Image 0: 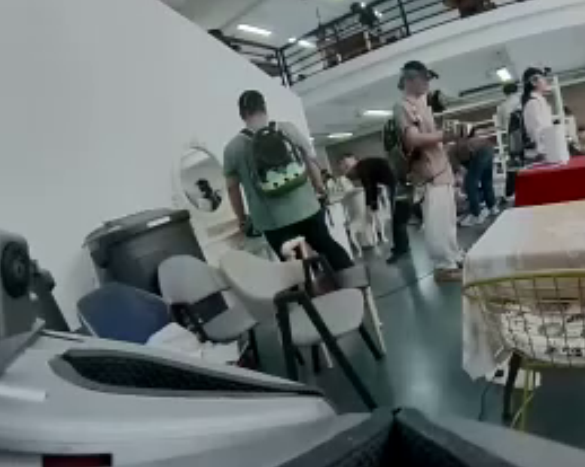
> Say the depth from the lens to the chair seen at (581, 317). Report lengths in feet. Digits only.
2.2
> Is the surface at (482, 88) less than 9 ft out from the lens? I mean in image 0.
no
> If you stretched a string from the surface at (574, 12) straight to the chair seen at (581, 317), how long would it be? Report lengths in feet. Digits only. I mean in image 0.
15.4
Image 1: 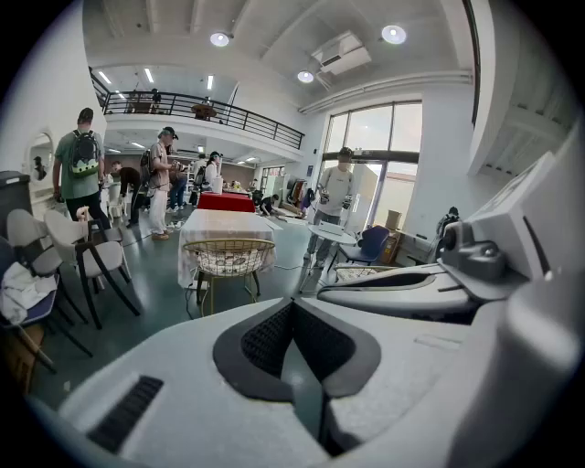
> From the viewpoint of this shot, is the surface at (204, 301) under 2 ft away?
no
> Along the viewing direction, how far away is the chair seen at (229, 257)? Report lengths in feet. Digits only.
3.0
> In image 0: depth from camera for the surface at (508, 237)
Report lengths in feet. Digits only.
3.0
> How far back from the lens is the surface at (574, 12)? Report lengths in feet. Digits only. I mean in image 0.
9.5
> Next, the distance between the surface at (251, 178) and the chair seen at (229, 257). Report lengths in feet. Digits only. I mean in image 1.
21.4
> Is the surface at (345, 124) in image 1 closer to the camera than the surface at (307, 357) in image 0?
no
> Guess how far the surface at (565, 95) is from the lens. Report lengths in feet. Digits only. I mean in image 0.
15.0
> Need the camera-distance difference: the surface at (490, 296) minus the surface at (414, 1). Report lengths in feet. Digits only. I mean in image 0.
-11.9
